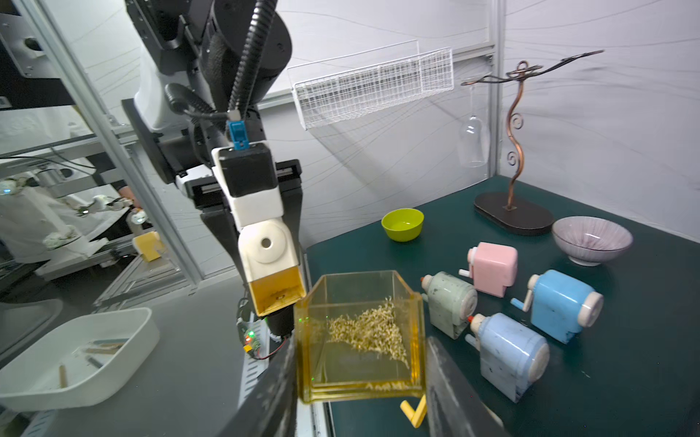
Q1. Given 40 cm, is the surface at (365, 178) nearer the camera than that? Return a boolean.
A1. False

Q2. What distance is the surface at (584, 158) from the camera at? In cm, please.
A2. 60.9 cm.

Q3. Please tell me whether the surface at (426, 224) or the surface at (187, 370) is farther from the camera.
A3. The surface at (426, 224).

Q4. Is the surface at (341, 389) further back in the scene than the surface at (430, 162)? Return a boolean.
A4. False

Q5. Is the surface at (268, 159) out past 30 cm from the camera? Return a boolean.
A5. False

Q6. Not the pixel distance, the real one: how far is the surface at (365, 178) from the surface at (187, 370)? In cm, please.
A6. 57.8 cm.

